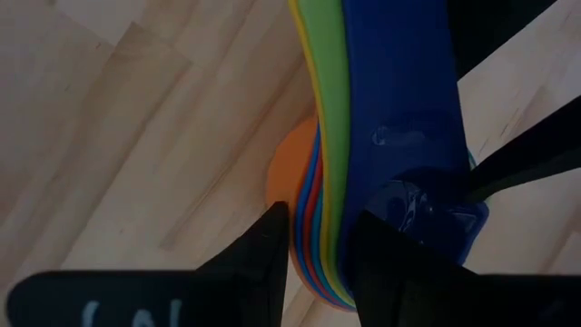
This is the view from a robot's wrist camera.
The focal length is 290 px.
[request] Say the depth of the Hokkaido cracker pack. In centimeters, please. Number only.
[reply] not in view
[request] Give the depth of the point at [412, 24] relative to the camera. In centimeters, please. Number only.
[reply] 8.1
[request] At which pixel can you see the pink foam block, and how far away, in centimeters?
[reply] no pink foam block in view
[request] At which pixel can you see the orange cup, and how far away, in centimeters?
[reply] [286, 168], 12.1cm
